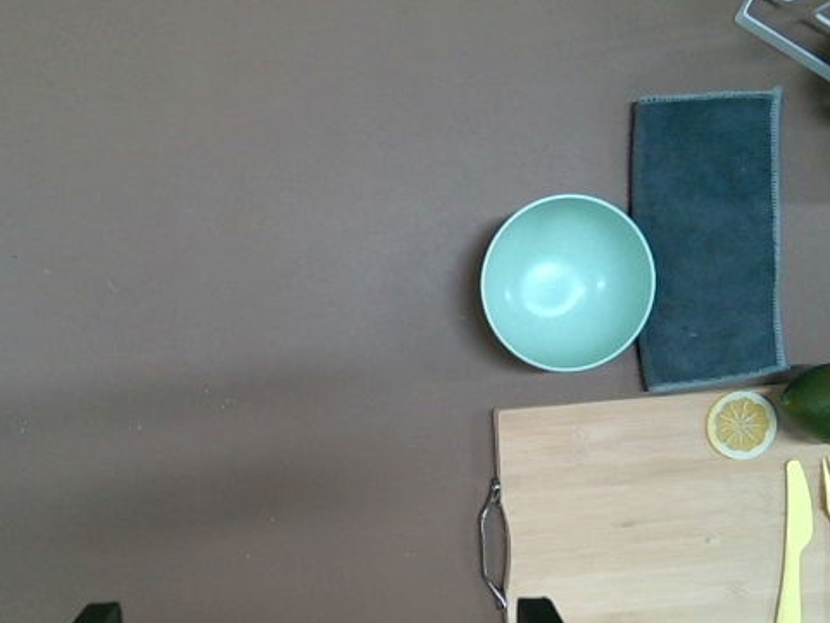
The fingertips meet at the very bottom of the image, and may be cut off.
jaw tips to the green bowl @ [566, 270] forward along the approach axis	15.3 in
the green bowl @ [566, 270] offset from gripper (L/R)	Right 7.0 in
